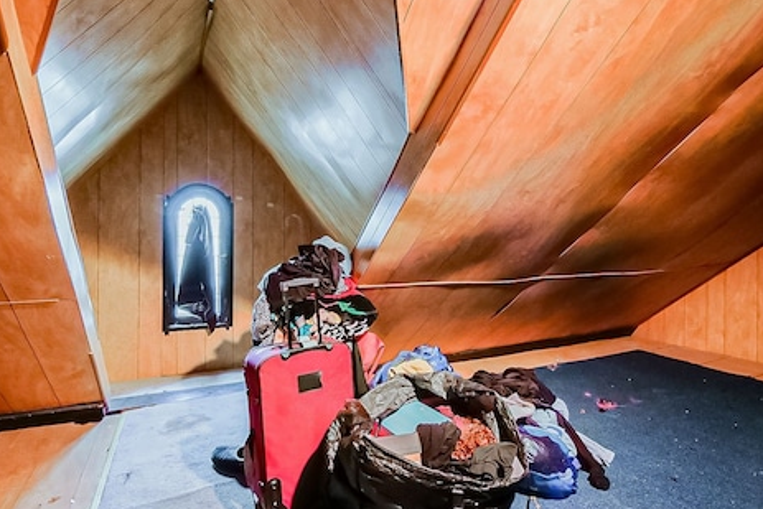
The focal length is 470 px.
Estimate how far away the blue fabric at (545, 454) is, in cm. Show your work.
Edges: (548, 425), (548, 500)
Actual size across the line of sight ≈ 30.8 cm
Apparent size = 500 − 425 = 75 px
Distance from the camera = focal length × actual size / apparent size = 470 × 30.8 / 75 = 193.0 cm
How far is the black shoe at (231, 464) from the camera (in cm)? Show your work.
Edges: (242, 446), (242, 486)
Actual size across the line of sight ≈ 17.4 cm
Apparent size = 486 − 446 = 40 px
Distance from the camera = focal length × actual size / apparent size = 470 × 17.4 / 40 = 204.4 cm
